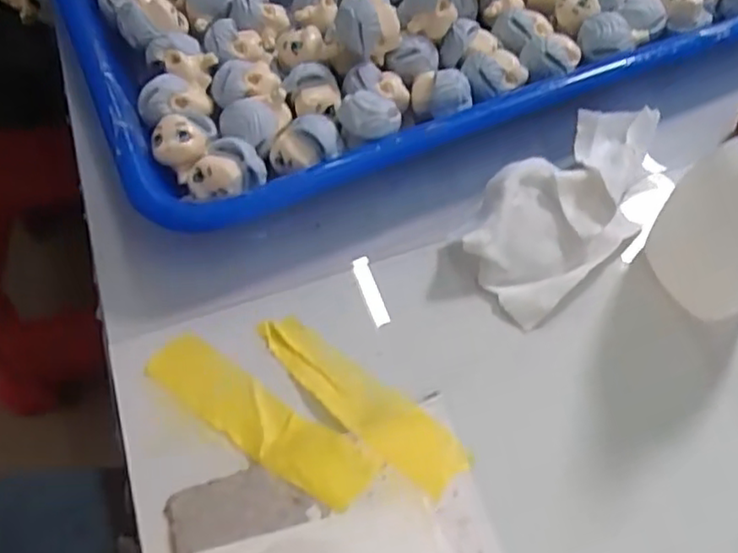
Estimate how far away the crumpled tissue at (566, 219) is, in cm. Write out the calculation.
Edge pixels: (479, 285), (659, 116)
Real size ≈ 9.7 cm
Size in pixels = √((659 − 479)² + (285 − 116)²) = 247 px
Focal length ≈ 670 px
Distance from the camera = focal length × real size ÷ size in pixels = 670 × 9.7 ÷ 247 = 26.3 cm
